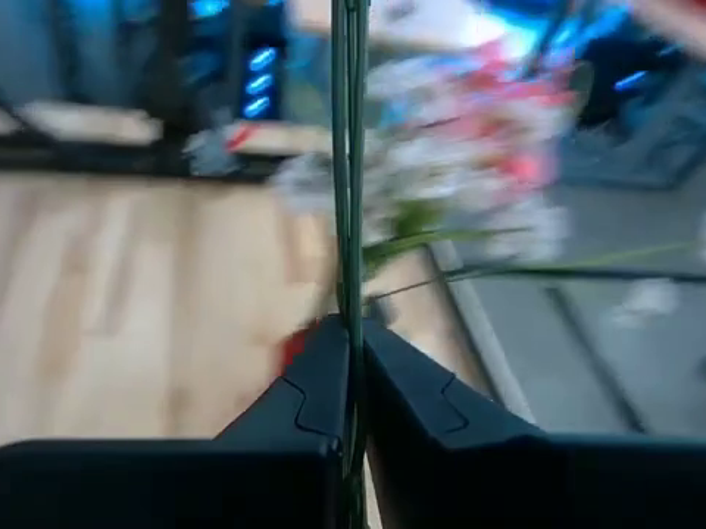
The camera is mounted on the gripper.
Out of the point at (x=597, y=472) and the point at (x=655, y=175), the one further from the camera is the point at (x=655, y=175).
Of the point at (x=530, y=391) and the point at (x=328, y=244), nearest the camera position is the point at (x=328, y=244).
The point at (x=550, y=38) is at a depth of 334.2 centimetres.
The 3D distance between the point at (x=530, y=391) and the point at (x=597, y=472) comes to 178.8 centimetres.
